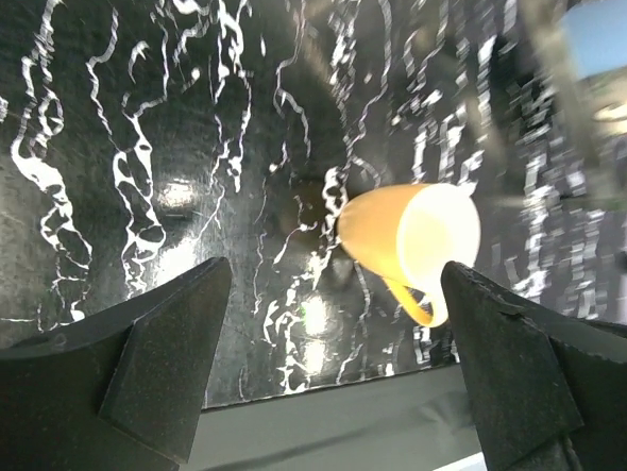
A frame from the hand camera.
Query: Does the mug at [402, 231] need to move down or up in the image so that it reaches the handle at [417, 317]?
Result: down
Query: If the gripper moves 7cm straight forward, do its fingertips undershoot the position level with the mug at [402, 231]?
Result: yes
Query: Tell me if the handle at [417, 317] is on the right or left side of the gripper as shown in the photo.
Result: right
Query: quick check: the mug at [402, 231] to the left of gripper?
Result: no
